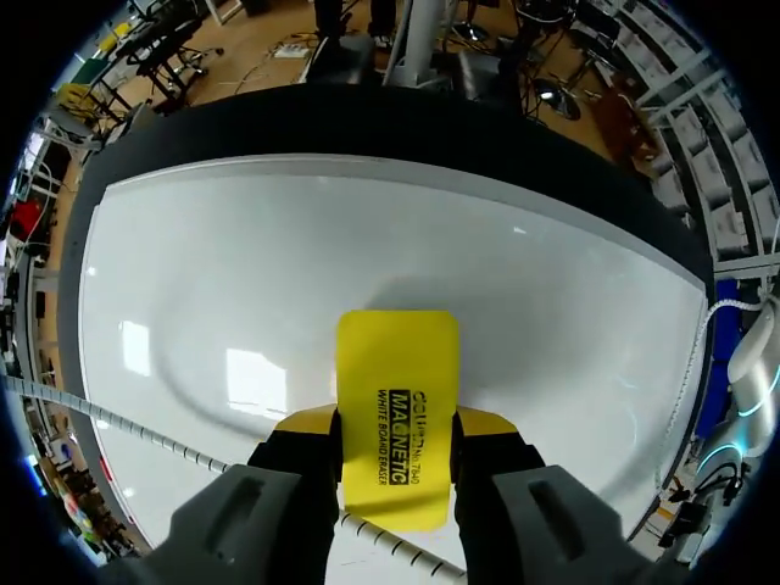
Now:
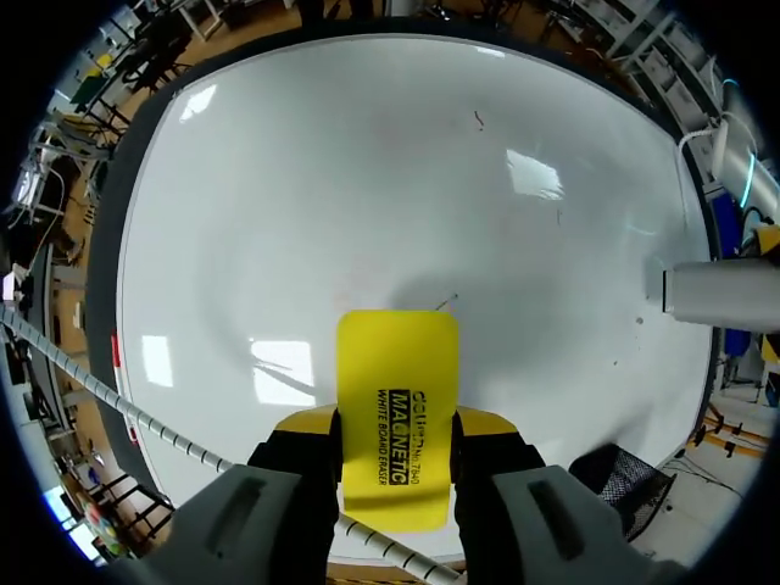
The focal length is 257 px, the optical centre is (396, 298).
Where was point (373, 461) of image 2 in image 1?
moved
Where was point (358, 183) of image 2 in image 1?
hidden
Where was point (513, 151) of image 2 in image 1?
hidden
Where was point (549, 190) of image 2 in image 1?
hidden
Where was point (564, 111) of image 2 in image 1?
[587, 356]
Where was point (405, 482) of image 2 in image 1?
moved
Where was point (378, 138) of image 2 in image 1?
hidden
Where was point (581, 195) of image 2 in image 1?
hidden
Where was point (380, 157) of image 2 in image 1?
hidden
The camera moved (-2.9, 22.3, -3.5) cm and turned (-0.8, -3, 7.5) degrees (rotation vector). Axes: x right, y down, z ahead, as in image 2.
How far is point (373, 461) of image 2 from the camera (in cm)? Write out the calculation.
In image 1: it moved, so can't triangulate
Depth by eye ≈ 8.8 cm
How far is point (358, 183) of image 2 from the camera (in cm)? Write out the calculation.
In image 1: hidden, so can't triangulate
Depth by eye ≈ 16.9 cm
